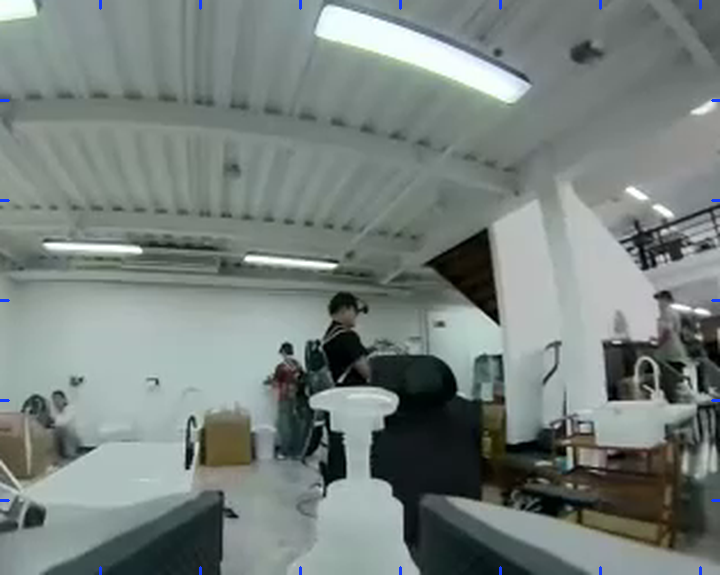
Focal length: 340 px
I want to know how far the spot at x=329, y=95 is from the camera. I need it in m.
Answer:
about 2.29 m
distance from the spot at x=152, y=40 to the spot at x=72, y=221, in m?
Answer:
about 2.60 m
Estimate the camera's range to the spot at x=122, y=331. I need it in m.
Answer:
about 4.33 m
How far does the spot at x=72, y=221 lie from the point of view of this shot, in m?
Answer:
about 3.09 m
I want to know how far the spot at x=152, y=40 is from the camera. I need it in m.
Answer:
about 1.59 m
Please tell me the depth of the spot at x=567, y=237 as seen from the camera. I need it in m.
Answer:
about 2.64 m
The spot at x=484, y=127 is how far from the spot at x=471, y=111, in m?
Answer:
about 0.20 m
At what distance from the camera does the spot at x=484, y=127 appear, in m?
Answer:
about 2.61 m
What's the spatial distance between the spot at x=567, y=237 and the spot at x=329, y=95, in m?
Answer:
about 2.10 m
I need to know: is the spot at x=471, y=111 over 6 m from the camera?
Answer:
no
